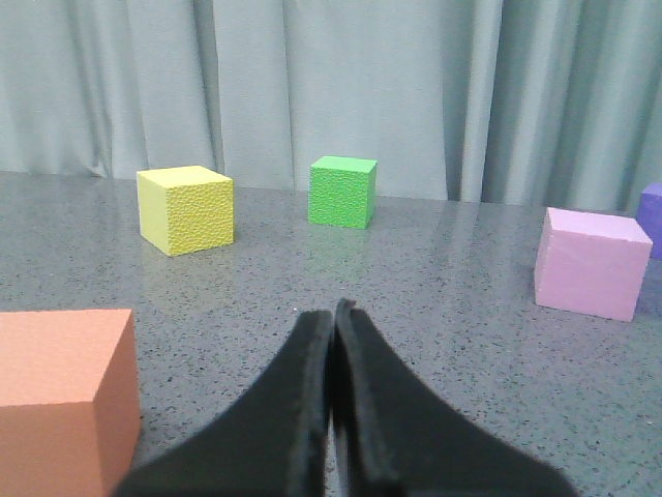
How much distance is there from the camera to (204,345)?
11.80 inches

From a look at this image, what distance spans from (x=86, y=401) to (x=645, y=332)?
0.341m

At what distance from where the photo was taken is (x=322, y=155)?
2.109 ft

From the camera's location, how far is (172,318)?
0.328 m

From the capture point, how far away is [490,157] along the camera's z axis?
0.654 meters

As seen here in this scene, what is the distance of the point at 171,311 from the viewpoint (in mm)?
336

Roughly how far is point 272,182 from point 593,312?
1.331 ft

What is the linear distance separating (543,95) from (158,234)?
1.532 ft

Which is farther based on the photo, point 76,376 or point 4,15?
point 4,15

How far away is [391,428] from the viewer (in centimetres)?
6.9

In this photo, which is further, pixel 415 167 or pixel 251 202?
pixel 415 167

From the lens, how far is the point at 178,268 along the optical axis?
40.1cm

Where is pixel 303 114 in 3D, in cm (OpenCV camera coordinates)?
(-3.5, -13.8, 62.9)

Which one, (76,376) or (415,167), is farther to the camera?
(415,167)

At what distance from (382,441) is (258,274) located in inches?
13.23

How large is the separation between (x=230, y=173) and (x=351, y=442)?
0.586 m

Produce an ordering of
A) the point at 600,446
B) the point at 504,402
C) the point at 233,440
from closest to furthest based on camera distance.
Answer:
1. the point at 233,440
2. the point at 600,446
3. the point at 504,402

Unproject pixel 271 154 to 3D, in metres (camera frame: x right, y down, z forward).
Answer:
(-0.076, -0.089, 0.636)

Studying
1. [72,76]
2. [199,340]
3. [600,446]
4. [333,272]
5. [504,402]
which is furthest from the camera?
[72,76]

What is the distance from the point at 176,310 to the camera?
33.8cm

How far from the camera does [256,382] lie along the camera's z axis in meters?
0.083

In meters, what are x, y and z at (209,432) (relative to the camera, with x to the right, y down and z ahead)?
(-0.016, 0.027, 0.068)

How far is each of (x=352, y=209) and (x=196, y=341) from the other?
0.806ft
